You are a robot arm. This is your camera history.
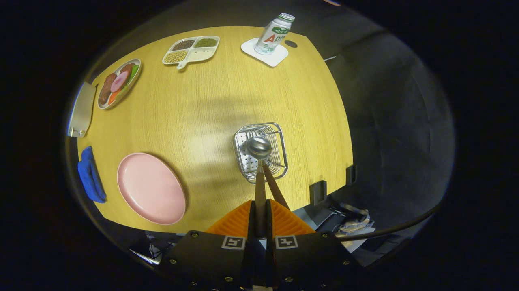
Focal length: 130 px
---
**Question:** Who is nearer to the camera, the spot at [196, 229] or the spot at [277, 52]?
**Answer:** the spot at [196, 229]

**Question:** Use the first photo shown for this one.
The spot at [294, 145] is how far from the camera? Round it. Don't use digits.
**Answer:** thirty-five centimetres

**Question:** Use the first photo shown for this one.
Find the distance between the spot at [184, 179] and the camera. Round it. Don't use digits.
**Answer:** twenty-five centimetres

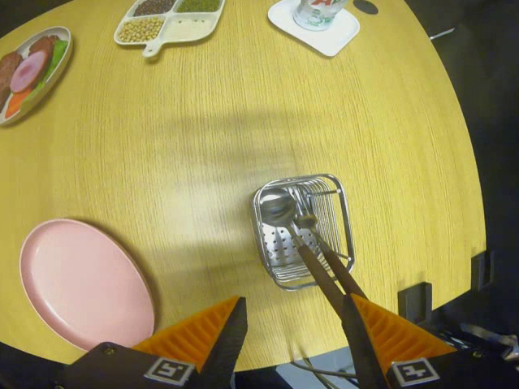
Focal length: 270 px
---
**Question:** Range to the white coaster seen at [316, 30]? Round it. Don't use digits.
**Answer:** thirty-four centimetres

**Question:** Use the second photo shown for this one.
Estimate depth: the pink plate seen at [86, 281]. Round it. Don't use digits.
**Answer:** twenty-six centimetres

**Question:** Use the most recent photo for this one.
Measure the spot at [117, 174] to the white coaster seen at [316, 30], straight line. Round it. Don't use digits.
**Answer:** thirty-seven centimetres

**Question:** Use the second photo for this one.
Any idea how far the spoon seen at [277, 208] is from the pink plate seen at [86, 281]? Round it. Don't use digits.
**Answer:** twenty-six centimetres

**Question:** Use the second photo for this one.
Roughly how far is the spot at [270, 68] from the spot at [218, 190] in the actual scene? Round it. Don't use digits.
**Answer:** twenty-one centimetres

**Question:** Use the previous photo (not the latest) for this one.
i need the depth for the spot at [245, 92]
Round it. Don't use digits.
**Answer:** thirty centimetres

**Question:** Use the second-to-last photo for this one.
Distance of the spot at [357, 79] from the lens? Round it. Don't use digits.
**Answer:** forty-four centimetres

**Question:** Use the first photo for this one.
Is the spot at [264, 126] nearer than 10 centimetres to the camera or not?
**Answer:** no

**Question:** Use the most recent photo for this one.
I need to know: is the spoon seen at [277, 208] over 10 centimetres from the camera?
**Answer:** yes

